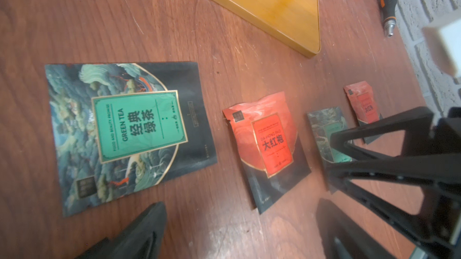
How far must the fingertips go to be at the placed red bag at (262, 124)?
Approx. 8.6 centimeters
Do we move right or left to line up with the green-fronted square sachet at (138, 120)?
Left
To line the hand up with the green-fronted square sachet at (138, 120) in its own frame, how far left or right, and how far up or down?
Left: 6.9 centimeters, up: 2.9 centimeters
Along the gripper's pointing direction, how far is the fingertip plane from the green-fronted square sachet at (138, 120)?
Approx. 3.7 centimeters
